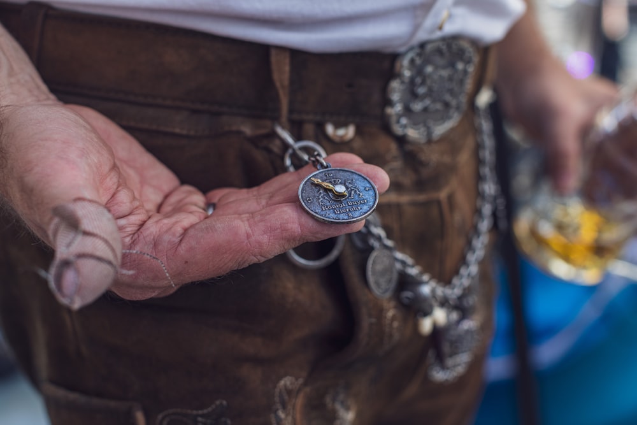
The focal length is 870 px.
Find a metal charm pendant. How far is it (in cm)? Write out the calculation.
Location: (338, 195)
Edge pixels: (299, 192), (378, 199)
Span in pixels = √((378 - 299)² + (199 - 192)²) = 79 px
Physical span ≈ 4.8 cm
Distance from the camera = focal length · physical span / span in pixels = 870 · 4.8 / 79 = 52.9 cm
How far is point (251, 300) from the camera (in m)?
0.579
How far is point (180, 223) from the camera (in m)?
0.520
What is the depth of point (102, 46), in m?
0.583
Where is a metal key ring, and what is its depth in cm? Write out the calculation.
Location: (320, 260)
Edge pixels: (294, 263), (344, 245)
Span in pixels = √((344 - 294)² + (263 - 245)²) = 53 px
Physical span ≈ 3.7 cm
Distance from the camera = focal length · physical span / span in pixels = 870 · 3.7 / 53 = 60.7 cm
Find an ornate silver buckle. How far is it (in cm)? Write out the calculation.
Location: (430, 88)
Edge pixels: (401, 136), (461, 39)
Span in pixels = √((461 - 401)² + (136 - 39)²) = 114 px
Physical span ≈ 8.3 cm
Distance from the camera = focal length · physical span / span in pixels = 870 · 8.3 / 114 = 63.3 cm
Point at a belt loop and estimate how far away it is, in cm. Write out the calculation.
Location: (281, 80)
Edge pixels: (278, 46), (286, 128)
Span in pixels = √((286 - 278)² + (128 - 46)²) = 82 px
Physical span ≈ 5.5 cm
Distance from the camera = focal length · physical span / span in pixels = 870 · 5.5 / 82 = 58.4 cm
